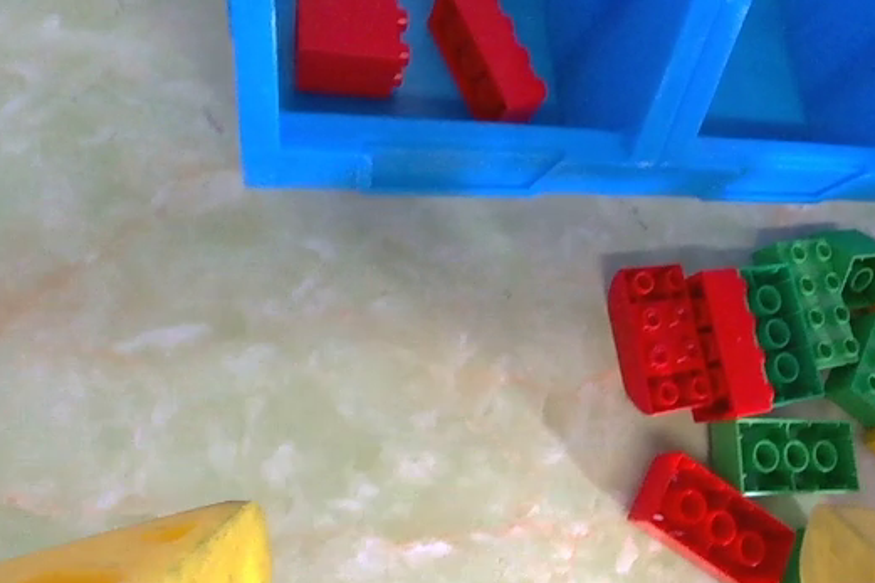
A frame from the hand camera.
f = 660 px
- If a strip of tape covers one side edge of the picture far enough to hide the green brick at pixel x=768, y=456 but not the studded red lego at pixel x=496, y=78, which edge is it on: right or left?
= right
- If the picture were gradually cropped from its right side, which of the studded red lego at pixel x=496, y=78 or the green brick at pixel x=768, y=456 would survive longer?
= the studded red lego
